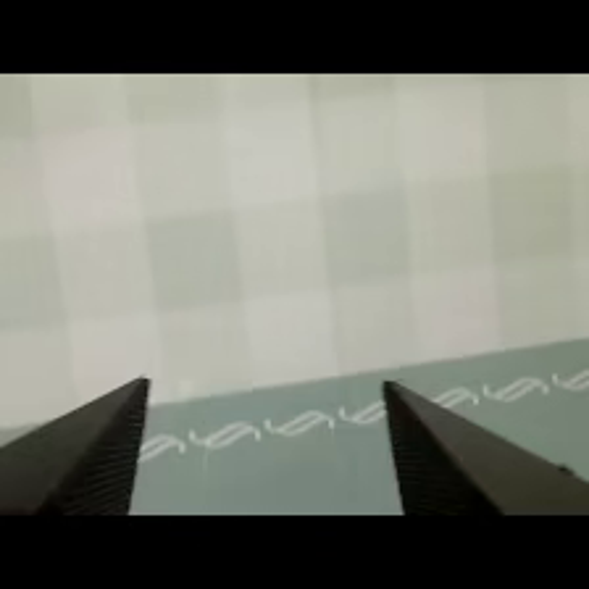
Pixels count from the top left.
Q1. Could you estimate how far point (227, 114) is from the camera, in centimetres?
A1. 27.9 cm

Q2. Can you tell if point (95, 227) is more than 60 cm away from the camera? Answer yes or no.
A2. No

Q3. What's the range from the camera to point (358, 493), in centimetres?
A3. 29.8 cm

